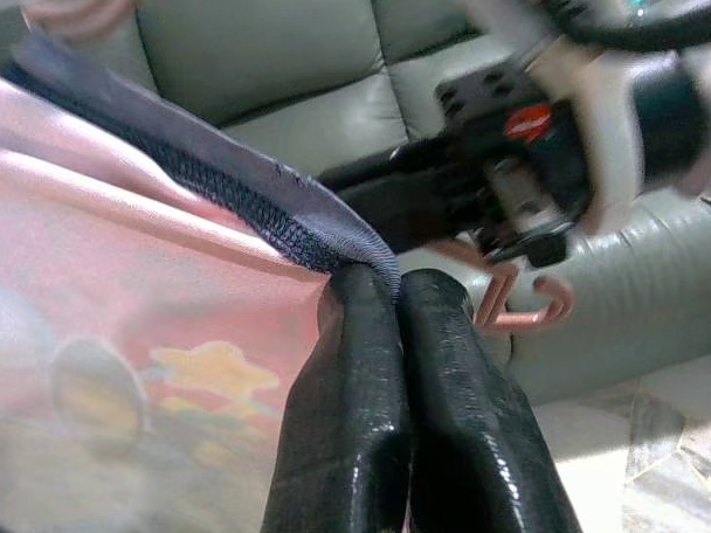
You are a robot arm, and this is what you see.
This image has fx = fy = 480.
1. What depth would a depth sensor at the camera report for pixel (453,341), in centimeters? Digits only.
6.7
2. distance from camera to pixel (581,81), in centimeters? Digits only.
12.3
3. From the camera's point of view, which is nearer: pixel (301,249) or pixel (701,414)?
pixel (301,249)
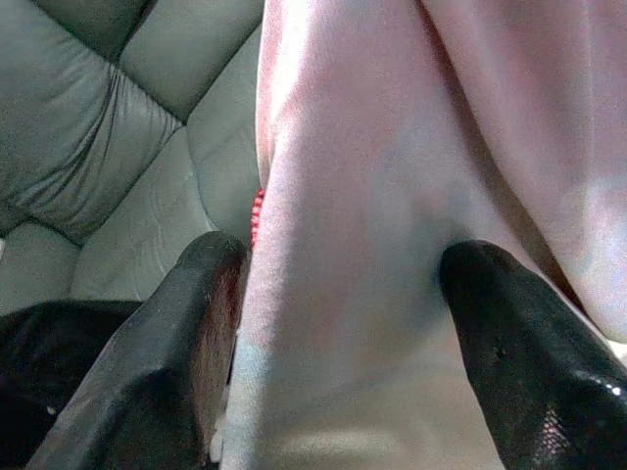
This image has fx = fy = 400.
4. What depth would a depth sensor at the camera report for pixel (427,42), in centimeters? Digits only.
8.0
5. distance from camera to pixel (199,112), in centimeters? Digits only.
98.0
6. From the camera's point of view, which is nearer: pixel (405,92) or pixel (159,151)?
pixel (405,92)
